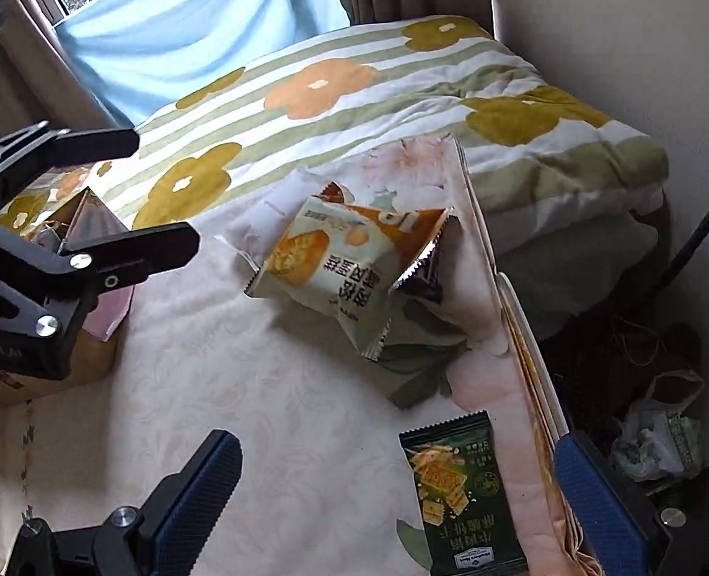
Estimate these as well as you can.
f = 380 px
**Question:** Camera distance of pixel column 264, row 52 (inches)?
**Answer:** About 51.5 inches

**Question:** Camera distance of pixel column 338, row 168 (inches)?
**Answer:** About 14.3 inches

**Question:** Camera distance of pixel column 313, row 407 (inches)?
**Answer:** About 9.5 inches

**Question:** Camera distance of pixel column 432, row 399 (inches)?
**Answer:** About 8.7 inches

